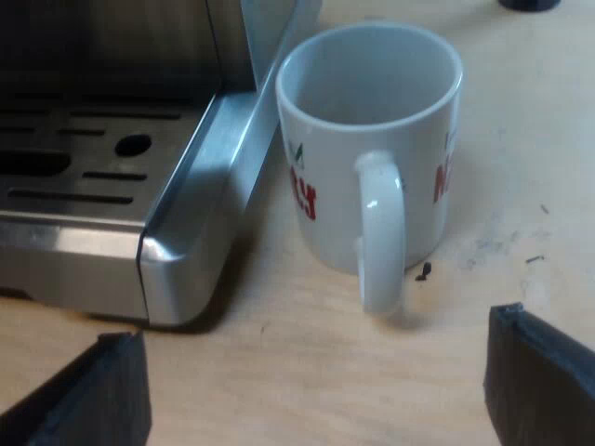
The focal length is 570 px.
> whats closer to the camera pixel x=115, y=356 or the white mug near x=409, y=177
pixel x=115, y=356
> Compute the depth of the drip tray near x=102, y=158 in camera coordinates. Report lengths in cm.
29.1
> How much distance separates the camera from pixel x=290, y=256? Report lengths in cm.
31.1
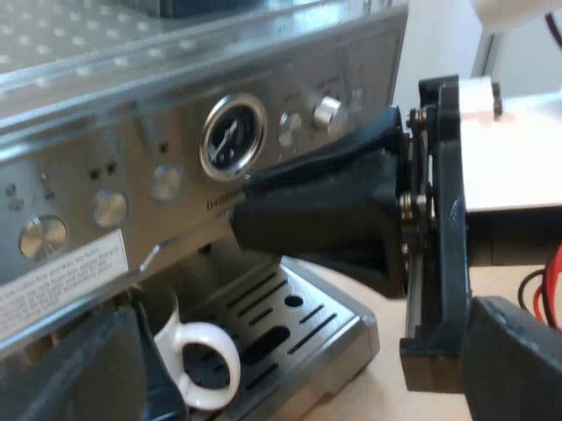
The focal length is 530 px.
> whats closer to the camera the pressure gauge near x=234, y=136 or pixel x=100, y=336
pixel x=100, y=336
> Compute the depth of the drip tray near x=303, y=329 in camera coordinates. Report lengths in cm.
47.2
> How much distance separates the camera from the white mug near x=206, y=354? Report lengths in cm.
44.6
